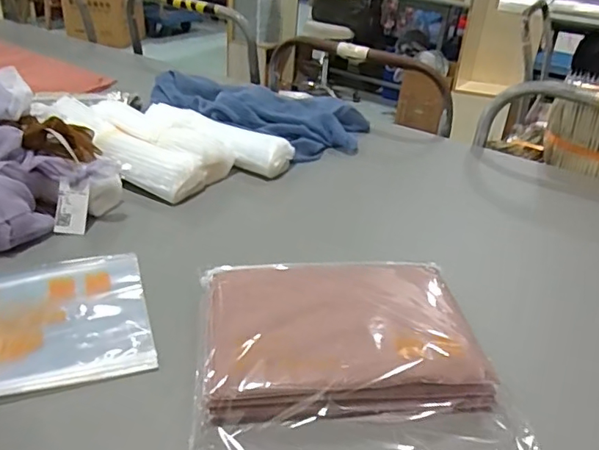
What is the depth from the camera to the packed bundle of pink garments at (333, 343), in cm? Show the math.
Edge pixels: (203, 387), (493, 368)
True size across the line of sight: about 31.4 cm
Size in the image = sqrt((493 - 203)^2 + (387 - 368)^2) = 291 px
Focal length: about 530 px
Depth = focal length * true size / size in the image = 530 * 31.4 / 291 = 57.2 cm
